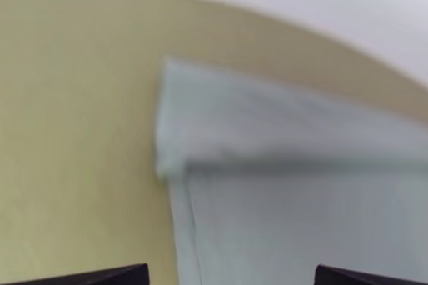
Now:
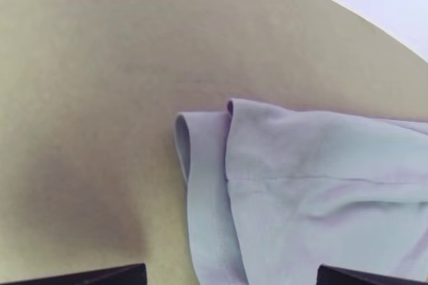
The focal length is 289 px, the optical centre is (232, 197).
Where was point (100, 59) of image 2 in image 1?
[137, 50]
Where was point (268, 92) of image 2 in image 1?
[232, 75]
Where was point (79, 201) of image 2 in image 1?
[112, 101]
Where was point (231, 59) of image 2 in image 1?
[210, 57]
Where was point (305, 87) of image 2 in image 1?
[263, 76]
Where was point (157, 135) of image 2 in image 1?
[158, 83]
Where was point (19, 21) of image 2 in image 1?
[99, 29]
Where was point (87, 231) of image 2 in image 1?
[111, 113]
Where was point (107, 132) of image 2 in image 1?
[133, 78]
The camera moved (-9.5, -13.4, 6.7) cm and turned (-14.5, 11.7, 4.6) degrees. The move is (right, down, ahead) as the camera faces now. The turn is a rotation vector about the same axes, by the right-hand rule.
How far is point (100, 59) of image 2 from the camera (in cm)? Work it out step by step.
Same point in image 1: (137, 50)
Lens distortion: too large to triangulate
Depth ≈ 12.9 cm
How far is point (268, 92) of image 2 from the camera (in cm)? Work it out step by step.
Same point in image 1: (232, 75)
Lens distortion: too large to triangulate
Depth ≈ 18.5 cm
